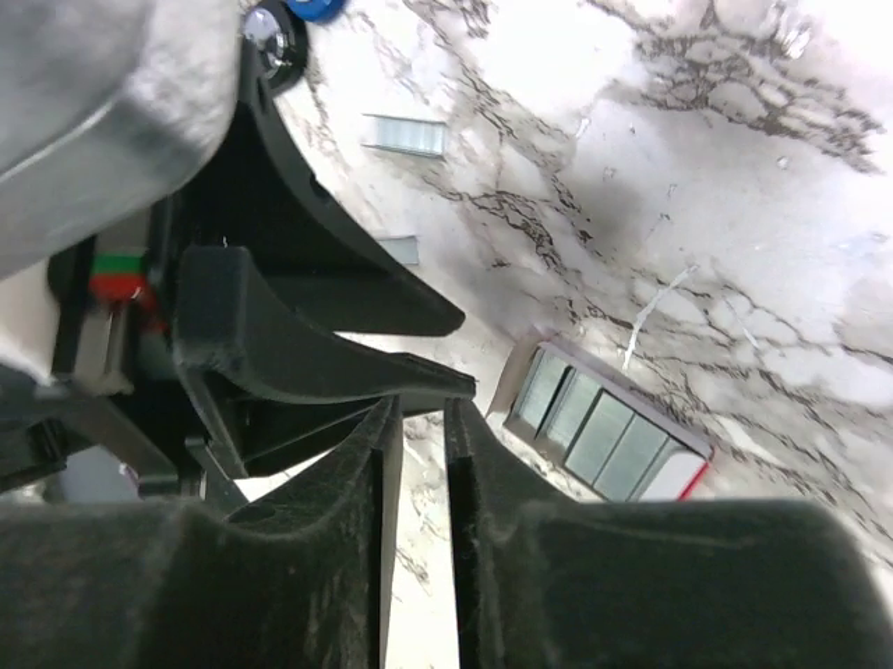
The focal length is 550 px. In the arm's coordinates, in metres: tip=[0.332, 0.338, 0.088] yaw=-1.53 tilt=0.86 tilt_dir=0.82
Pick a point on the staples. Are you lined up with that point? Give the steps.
Staples: pixel (405, 134)
Where the gripper would land if it went straight down: (552, 339)
Gap right in the picture: about -0.068 m
Gap up in the picture: about 0.073 m
Picture right, in the arm's axes = (cos(yaw), sin(yaw)) = (cos(-1.53), sin(-1.53)) = (0.041, -0.999)
Picture up, in the arm's axes = (-sin(yaw), cos(yaw)) = (0.999, 0.041)
Move = gap right * picture right + gap up * picture up = -0.068 * (0.041, -0.999) + 0.073 * (0.999, 0.041) = (0.070, 0.071) m
Goal = tip + move = (0.332, 0.338) + (0.070, 0.071) = (0.402, 0.409) m
Distance to move = sqrt(0.070^2 + 0.071^2) = 0.100 m
Lined up (within 0.02 m)? 0.100 >= 0.02, so no
